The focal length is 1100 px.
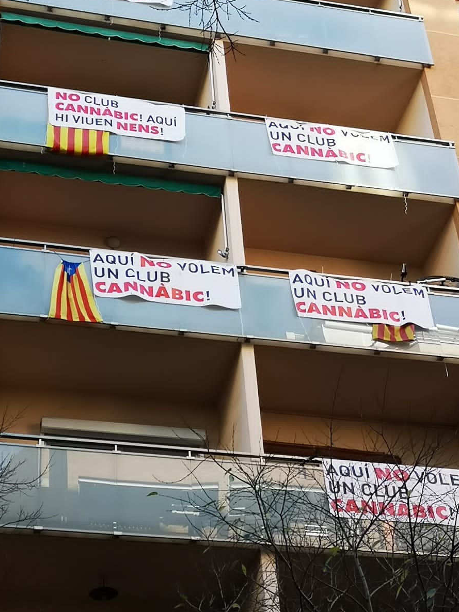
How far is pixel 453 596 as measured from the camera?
11773 mm

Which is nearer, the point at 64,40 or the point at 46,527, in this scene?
the point at 46,527

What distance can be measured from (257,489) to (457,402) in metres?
5.14

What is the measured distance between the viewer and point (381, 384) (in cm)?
1687

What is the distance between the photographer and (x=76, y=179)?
17.2 m

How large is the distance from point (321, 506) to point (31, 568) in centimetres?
383

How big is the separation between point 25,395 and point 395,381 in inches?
220

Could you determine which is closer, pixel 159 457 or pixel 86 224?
pixel 159 457

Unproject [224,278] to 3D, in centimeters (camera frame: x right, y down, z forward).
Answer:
(-7, -40, 1623)

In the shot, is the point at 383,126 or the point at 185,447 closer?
the point at 185,447

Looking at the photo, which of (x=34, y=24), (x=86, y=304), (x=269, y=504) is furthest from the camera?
(x=34, y=24)

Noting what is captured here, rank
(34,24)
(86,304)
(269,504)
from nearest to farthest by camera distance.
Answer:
(269,504)
(86,304)
(34,24)

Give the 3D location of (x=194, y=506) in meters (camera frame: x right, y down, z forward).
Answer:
(-0.43, 2.51, 13.68)

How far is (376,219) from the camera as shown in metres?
18.5

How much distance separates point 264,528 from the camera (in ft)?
41.3

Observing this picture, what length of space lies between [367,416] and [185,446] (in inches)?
119

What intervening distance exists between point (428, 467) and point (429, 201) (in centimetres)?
522

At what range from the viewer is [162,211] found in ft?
58.4

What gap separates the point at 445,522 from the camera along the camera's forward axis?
14.0 m

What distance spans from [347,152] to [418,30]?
3631 mm

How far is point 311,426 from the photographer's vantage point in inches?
678

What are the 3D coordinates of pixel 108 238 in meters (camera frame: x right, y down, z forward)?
(-1.99, -1.10, 18.03)

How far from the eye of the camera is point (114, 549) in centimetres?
1371
